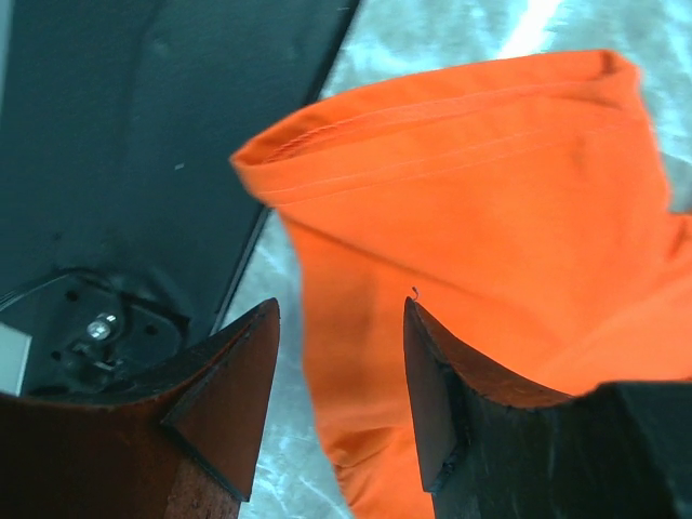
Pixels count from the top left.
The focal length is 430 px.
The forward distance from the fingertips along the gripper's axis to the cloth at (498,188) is 0.05m.
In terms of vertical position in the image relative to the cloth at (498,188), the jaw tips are further down.
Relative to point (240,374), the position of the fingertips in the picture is higher.
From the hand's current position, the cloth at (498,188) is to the right.
